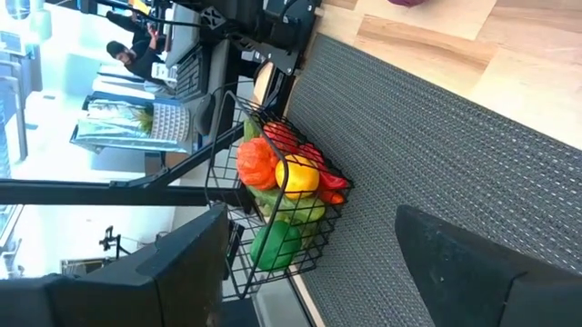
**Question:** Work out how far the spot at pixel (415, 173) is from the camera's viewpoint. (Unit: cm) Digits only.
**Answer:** 32.3

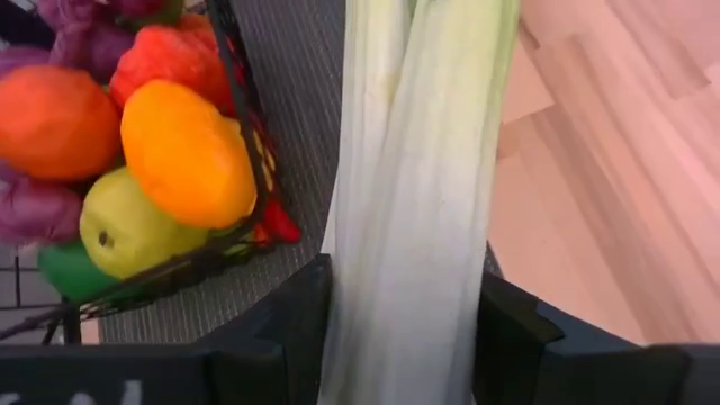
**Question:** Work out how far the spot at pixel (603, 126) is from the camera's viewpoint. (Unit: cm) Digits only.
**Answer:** 27.3

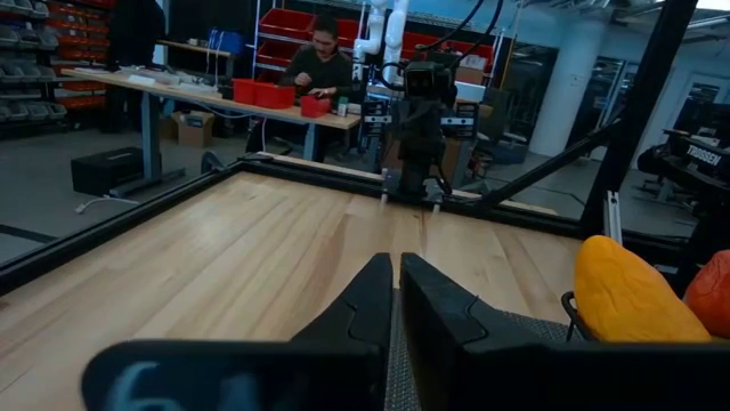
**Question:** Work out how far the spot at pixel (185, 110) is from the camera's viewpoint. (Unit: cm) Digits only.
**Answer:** 396.4

